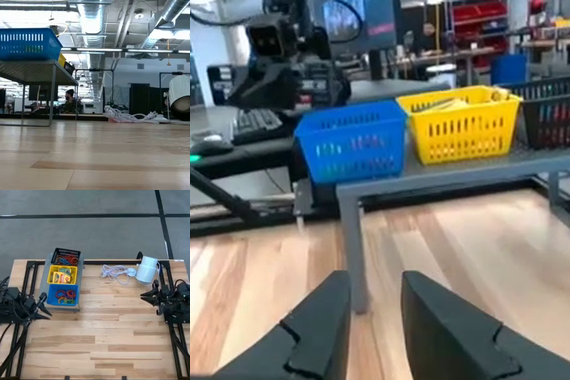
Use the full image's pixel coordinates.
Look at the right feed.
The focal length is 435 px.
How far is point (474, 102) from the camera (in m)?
0.549
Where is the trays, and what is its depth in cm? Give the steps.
Location: (461, 122)
Opposite edges: (409, 130), (517, 117)
Size in pixels = sqrt((517 - 409)**2 + (130 - 117)**2) = 109 px
True size ~ 10.9 cm
Depth = focal length * true size / size in pixels = 435 * 10.9 / 109 = 43.5 cm
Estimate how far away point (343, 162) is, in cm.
44.0
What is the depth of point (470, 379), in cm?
6.4
